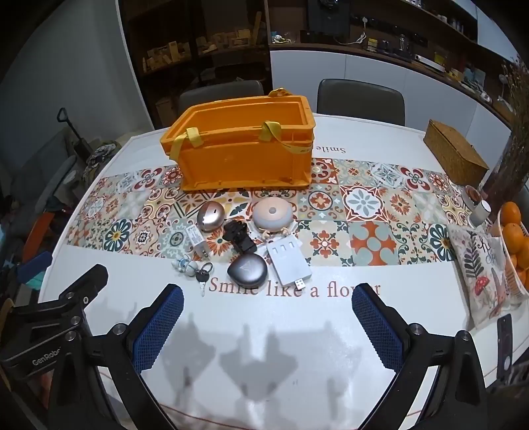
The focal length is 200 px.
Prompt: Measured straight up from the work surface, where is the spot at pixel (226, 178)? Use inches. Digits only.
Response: 1.0

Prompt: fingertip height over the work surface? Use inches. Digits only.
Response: 6.8

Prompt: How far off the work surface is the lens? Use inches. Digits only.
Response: 11.8

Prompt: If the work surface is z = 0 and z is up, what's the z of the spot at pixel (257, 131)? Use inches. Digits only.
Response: 5.5

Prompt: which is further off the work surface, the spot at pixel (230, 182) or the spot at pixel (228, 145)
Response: spot at pixel (228, 145)

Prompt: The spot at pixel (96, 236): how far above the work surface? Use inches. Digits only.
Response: 0.0

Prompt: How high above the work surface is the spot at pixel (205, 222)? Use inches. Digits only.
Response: 1.1

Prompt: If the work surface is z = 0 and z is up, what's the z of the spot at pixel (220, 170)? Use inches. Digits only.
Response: 2.0

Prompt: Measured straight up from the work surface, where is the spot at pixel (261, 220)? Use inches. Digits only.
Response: 1.1

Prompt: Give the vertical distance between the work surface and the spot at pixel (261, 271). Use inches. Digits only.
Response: 1.0

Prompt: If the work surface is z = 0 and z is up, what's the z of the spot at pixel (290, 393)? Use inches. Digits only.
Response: 0.0

